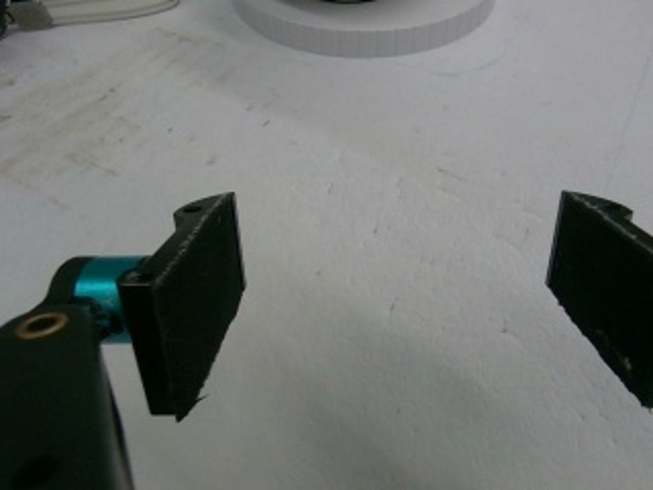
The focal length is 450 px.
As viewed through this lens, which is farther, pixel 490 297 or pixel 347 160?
pixel 347 160

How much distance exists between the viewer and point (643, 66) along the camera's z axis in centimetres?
22.3

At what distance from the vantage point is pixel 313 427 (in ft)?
0.42

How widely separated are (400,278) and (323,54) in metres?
0.15

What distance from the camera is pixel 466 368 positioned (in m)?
0.13

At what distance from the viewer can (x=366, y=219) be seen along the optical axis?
0.17 m

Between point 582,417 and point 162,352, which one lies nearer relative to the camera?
point 162,352

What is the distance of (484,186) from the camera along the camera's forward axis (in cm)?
17.8

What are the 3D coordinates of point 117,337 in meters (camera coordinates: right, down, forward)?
(-0.037, 0.017, 0.082)

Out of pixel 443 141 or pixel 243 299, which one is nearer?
pixel 243 299

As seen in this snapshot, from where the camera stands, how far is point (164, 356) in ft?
0.24

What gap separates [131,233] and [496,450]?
0.15 m

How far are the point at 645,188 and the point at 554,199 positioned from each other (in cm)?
4.0

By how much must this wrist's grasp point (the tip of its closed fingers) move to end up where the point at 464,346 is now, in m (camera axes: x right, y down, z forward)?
(0.026, 0.026, 0.027)

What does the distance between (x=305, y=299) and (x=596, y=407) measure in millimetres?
95

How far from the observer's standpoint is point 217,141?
0.666 feet

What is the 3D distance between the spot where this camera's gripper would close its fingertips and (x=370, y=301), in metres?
0.04

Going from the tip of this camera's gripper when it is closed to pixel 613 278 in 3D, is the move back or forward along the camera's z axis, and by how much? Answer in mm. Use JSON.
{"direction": "back", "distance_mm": 28}

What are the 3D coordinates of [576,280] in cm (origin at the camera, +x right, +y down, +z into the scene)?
(5.6, 0.8, 9.5)

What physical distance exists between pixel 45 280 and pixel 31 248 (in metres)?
0.02

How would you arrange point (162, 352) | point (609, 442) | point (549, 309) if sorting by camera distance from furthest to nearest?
point (549, 309) → point (609, 442) → point (162, 352)

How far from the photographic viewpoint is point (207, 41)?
25.5cm

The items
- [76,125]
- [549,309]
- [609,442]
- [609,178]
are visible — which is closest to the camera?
[609,442]

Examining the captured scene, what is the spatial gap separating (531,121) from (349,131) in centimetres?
8.5

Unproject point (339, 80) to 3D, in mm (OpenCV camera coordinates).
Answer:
(7, -84, 226)

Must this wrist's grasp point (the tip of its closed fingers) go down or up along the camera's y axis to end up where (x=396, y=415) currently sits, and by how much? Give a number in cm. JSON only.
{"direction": "down", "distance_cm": 4.3}

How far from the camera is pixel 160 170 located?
7.62 inches
